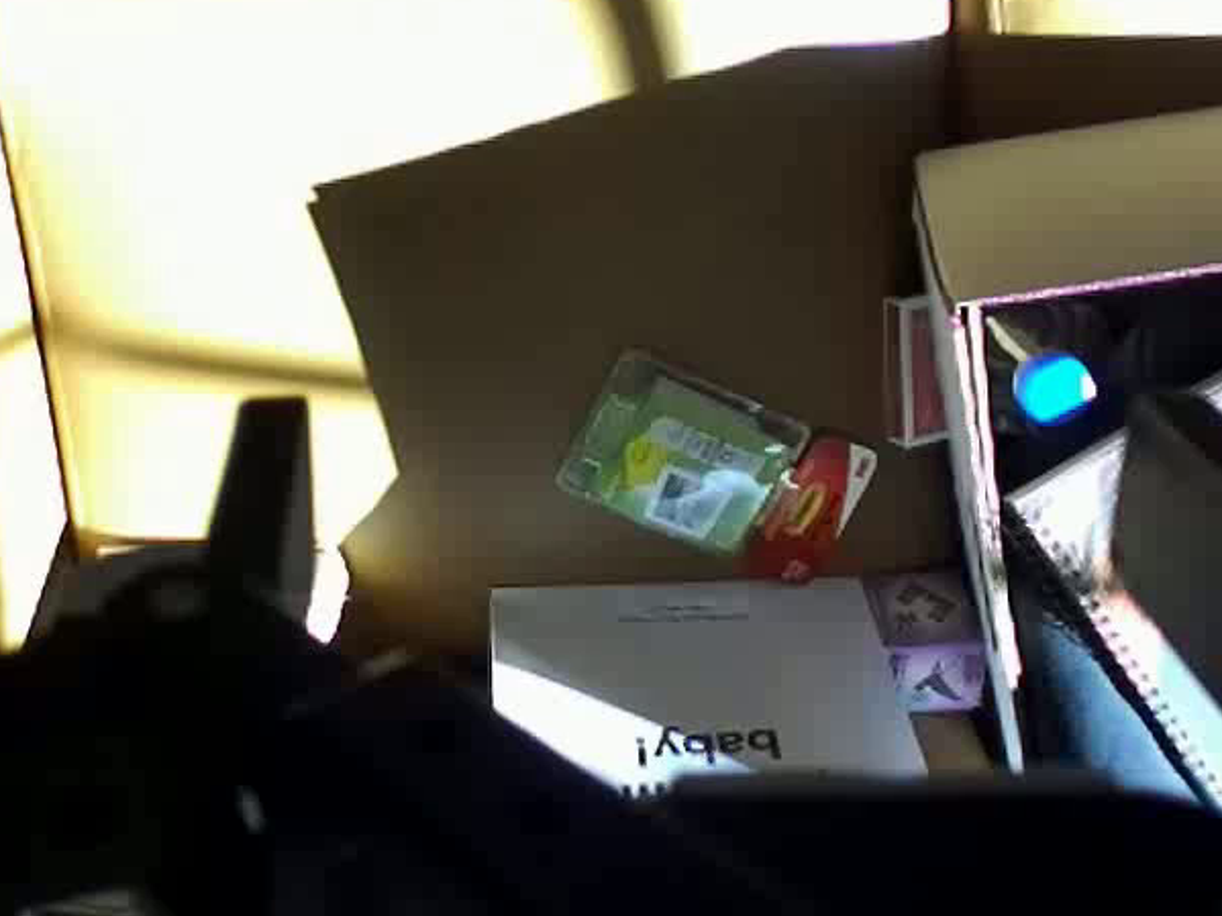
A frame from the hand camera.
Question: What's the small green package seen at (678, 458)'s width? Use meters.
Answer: 0.116 m

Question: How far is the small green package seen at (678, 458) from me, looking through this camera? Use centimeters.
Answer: 89.9 cm

